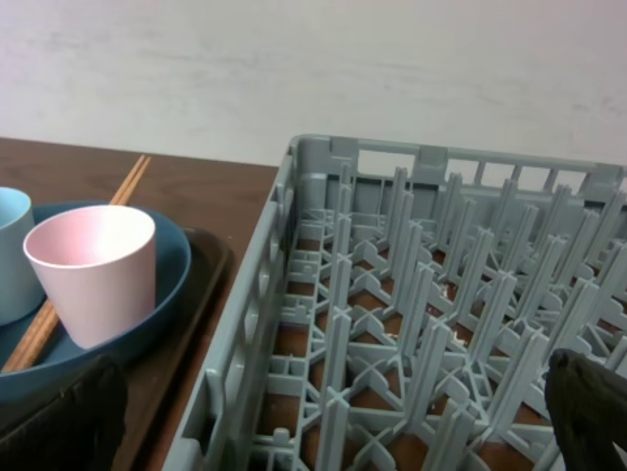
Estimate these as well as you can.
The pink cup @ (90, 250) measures 7.0 centimeters across.
